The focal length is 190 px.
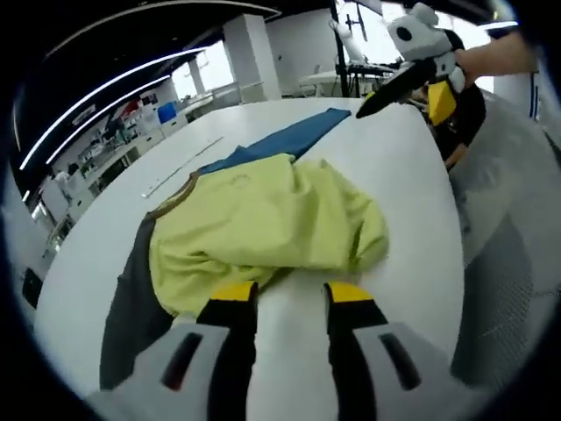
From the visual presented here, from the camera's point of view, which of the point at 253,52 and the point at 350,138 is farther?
the point at 253,52

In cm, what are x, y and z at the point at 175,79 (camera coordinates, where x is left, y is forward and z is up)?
(408.1, 454.0, 455.2)

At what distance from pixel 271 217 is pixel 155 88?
25.127ft

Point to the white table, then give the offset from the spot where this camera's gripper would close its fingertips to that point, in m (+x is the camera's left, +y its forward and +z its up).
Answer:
(412, 194), offset (-0.167, 0.080, 0.065)

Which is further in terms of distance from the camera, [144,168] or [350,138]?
[144,168]

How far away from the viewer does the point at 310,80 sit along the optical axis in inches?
76.28

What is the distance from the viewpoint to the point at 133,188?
43.0cm

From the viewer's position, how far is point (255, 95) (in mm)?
3465

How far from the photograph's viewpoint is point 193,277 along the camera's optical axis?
0.528ft

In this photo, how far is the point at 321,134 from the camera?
1.240ft

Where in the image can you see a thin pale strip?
(182, 168)

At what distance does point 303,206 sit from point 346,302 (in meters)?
0.090

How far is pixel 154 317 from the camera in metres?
0.135

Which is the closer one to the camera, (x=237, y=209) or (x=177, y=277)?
(x=177, y=277)

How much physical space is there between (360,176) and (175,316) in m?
0.295

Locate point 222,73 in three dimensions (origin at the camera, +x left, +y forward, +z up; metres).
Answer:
(1.961, 4.155, 3.901)

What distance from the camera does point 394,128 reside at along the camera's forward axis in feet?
1.191

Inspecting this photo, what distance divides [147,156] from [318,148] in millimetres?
808

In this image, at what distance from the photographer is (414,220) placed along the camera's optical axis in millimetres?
176
